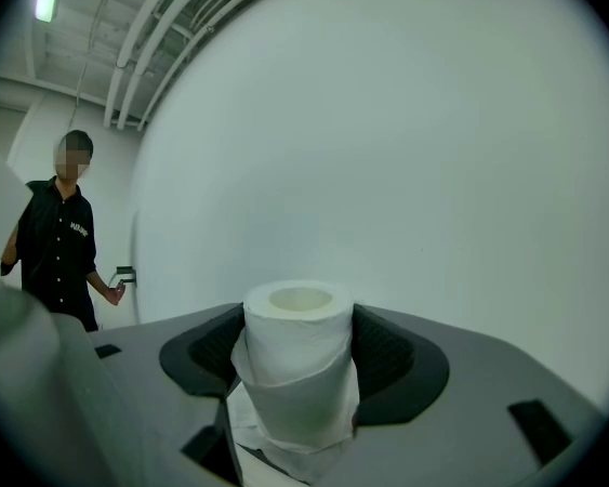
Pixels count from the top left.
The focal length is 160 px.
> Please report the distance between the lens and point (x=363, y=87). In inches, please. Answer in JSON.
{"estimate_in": 4}
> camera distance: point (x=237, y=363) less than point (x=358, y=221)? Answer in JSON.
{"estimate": true}
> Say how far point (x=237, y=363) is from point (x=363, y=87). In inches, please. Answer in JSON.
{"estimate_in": 9}
